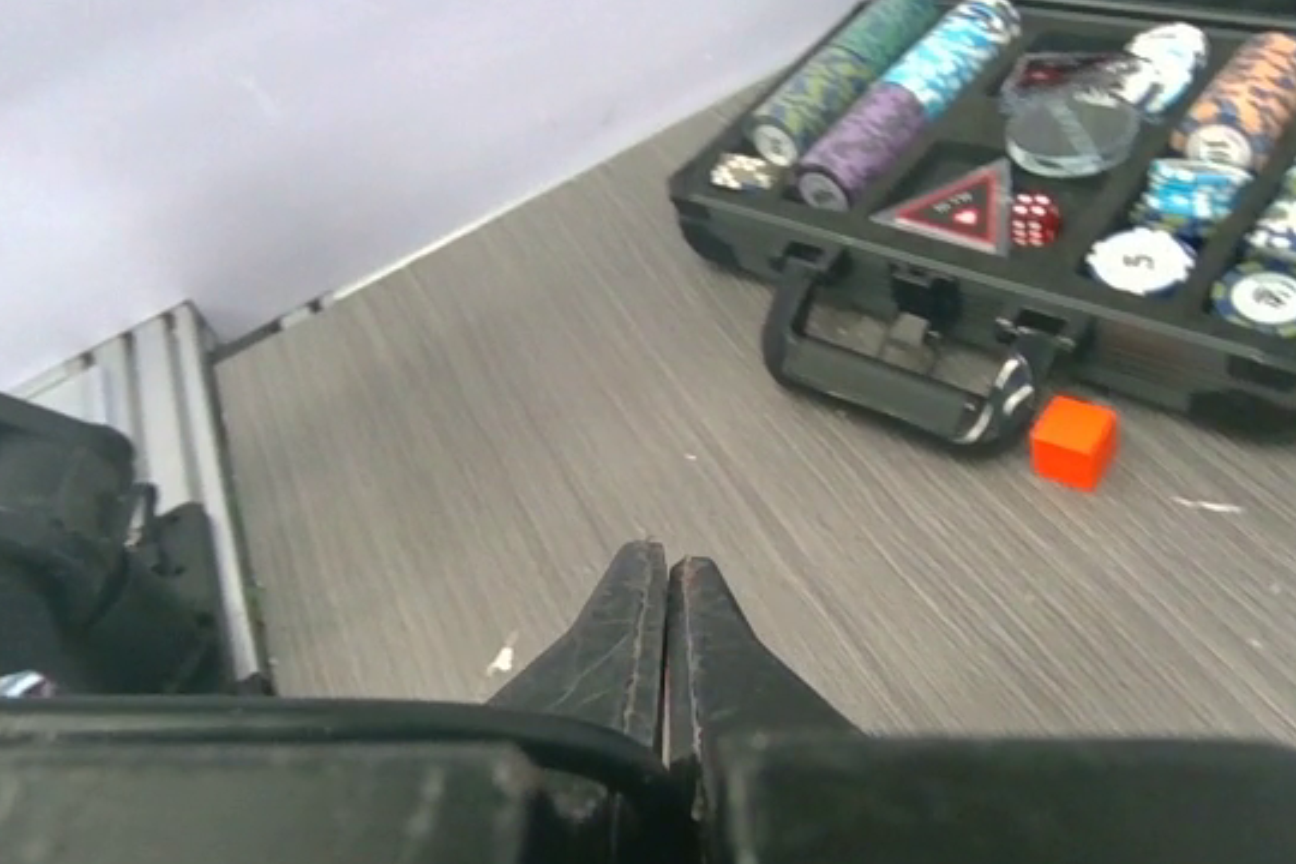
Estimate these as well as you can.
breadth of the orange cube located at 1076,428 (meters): 0.032
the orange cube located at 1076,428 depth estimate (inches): 16.3
